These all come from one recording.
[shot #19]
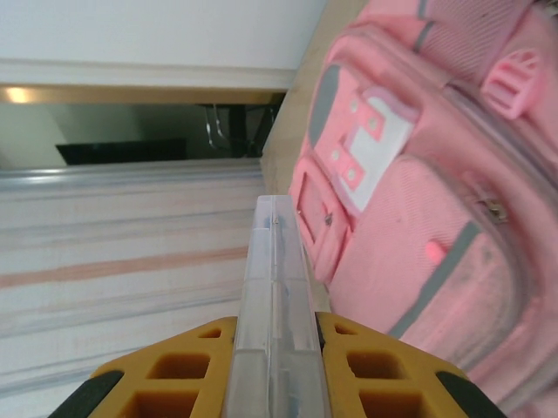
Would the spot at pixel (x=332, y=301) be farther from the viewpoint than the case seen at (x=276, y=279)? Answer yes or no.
Yes
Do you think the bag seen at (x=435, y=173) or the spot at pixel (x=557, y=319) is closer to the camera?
The spot at pixel (x=557, y=319)
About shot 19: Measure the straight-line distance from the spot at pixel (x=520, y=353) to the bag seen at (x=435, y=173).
11.8 centimetres
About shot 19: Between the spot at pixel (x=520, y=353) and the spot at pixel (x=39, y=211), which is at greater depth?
The spot at pixel (x=39, y=211)
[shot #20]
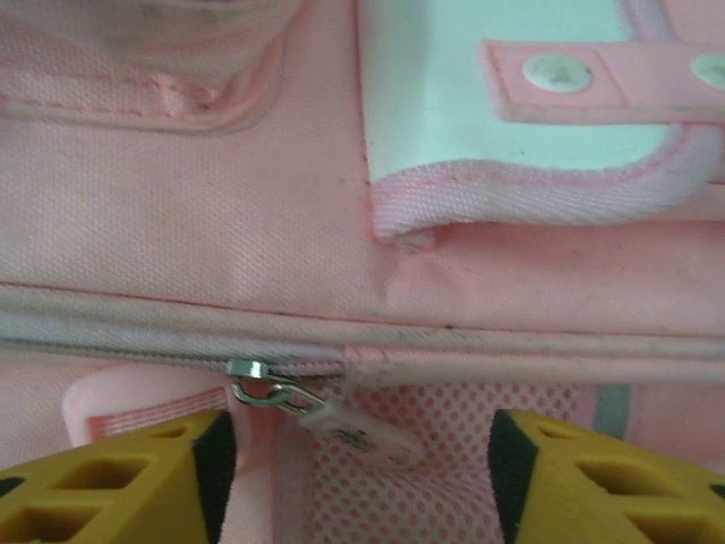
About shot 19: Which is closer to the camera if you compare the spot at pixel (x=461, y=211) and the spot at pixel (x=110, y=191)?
The spot at pixel (x=461, y=211)
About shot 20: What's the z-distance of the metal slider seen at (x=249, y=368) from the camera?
9.6 centimetres
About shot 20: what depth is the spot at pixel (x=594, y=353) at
10.1 centimetres
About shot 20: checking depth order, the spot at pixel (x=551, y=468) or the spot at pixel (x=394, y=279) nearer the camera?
The spot at pixel (x=551, y=468)
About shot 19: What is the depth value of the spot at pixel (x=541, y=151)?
19.9 centimetres
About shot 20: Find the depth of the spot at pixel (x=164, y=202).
9.4 centimetres
